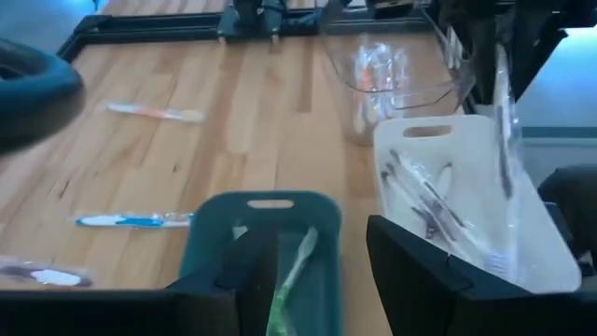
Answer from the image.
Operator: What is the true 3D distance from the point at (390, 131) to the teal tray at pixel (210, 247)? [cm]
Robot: 24.0
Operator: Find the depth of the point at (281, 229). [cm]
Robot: 34.3
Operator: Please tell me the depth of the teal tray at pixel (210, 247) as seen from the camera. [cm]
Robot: 30.6
